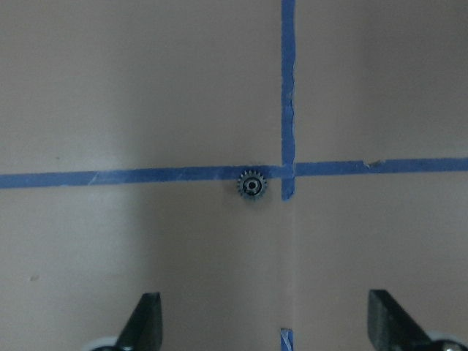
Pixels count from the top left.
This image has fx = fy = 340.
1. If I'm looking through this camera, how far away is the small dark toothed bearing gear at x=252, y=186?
About 24.5 centimetres
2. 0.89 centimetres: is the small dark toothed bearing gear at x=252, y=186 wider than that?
Yes
